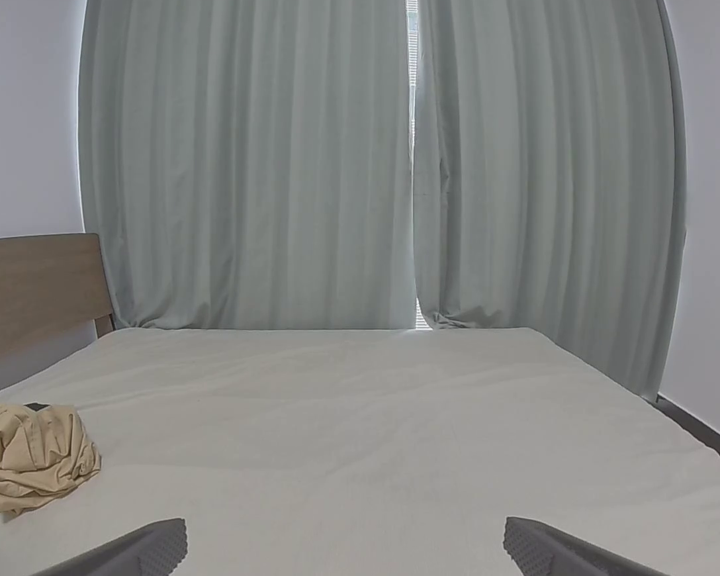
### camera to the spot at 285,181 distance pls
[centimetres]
Roughly 138.9 centimetres from the viewpoint.

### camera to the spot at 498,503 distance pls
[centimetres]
Roughly 41.4 centimetres from the viewpoint.

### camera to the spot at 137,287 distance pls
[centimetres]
Roughly 141.6 centimetres from the viewpoint.

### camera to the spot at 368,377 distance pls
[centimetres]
Roughly 91.6 centimetres from the viewpoint.

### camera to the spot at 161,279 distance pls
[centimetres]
Roughly 142.4 centimetres from the viewpoint.

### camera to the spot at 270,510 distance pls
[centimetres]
Roughly 40.8 centimetres from the viewpoint.

